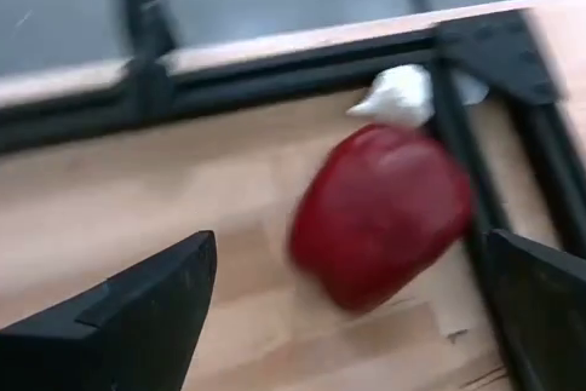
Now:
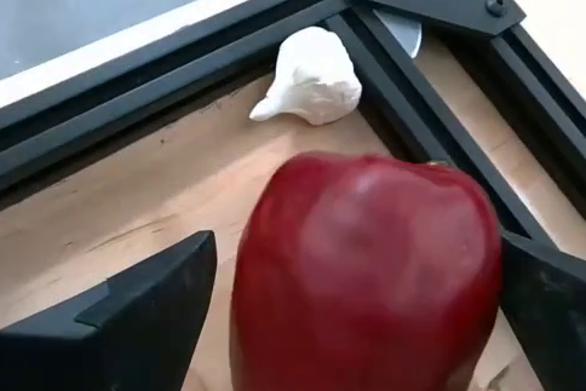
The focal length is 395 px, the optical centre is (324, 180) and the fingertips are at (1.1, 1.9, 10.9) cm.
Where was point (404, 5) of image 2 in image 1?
[478, 68]
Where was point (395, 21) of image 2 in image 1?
[470, 76]
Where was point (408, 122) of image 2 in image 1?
[454, 149]
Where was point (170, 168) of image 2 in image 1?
[289, 128]
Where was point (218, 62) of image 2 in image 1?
[338, 72]
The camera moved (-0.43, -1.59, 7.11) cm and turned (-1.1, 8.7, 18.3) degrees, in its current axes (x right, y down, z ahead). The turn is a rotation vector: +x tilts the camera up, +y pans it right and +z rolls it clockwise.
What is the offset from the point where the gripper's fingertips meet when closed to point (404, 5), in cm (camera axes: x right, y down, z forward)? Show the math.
Same point in image 1: (478, 68)
Lens distortion: small
Corrected for the turn = (478, 68) rotated by (1.1, -8.7, -18.3) degrees = (372, 32)
Parallax in x = 372 - 404 = -32 px
Pixels from centre = 372 - 324 = 48 px
Depth = (focal length * move right - pixels from centre * move ahead) / parallax = (395 * (-0.43) - 48 * 7.11) / (-32) = (-169.85 - 341.28) / (-32) = -511.13 / (-32) = 16.0 cm
Right of the camera = (x - centre x) * depth / focal length = (404 - 324) * 16.0 / 395 = 3.2 cm
Down from the camera = (y - centre y) * depth / focal length = (5 - 180) * 16.0 / 395 = -7.1 cm
From the fingertips = (right, down, depth) - fingertips = (3.2, -7.1, 16.0) - (1.1, 1.9, 10.9) = (2.1, -9.0, 5.1) cm
Is that point where the fingertips would close? no
